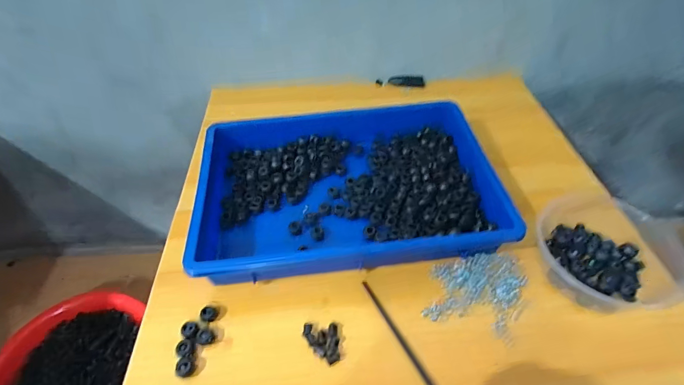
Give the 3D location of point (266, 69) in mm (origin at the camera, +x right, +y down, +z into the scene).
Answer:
(-136, -220, 658)

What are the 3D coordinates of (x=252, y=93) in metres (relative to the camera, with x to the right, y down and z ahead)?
(-0.158, -0.175, 0.653)

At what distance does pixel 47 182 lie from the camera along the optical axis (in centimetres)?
81.7

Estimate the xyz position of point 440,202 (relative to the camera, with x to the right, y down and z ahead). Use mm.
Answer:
(122, 12, 454)

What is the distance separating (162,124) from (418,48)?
506 millimetres

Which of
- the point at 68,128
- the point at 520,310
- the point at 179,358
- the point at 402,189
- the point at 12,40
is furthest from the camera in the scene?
the point at 68,128

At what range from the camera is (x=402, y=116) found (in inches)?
21.45

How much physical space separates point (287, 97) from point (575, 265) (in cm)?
51.4

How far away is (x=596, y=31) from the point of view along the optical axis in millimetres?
607

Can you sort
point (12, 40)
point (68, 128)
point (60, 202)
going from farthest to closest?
point (60, 202) → point (68, 128) → point (12, 40)

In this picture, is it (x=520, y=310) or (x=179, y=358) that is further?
(x=520, y=310)

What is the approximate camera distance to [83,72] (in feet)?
2.032

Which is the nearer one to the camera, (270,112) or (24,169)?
(270,112)

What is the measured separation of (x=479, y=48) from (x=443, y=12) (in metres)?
0.086

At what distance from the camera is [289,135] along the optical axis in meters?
0.539

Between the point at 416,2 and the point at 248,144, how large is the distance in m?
0.361

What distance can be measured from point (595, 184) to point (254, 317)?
17.84 inches

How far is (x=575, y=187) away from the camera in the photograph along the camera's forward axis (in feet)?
1.567

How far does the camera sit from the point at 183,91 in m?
0.668

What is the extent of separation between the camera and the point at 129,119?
27.70 inches

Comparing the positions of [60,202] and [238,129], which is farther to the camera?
[60,202]

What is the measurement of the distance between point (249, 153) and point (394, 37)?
329 mm

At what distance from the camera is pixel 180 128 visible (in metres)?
0.726
